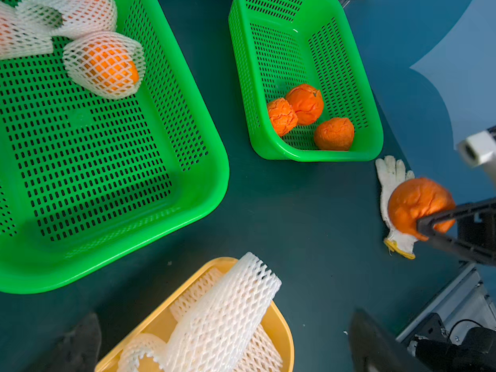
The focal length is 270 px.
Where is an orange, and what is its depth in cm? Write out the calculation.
Location: (421, 197)
Edges: (398, 229), (437, 183)
Size in the image = √((437 − 398)² + (229 − 183)²) = 60 px
Actual size ≈ 6.5 cm
Depth = focal length × actual size / size in the image = 270 × 6.5 / 60 = 29.2 cm
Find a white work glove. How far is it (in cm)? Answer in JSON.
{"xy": [392, 175], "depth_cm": 59.1}
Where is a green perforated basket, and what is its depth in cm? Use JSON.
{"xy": [67, 175], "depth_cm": 33.3}
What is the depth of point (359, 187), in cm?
55.2
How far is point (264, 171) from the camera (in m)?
0.467
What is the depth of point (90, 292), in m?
0.313
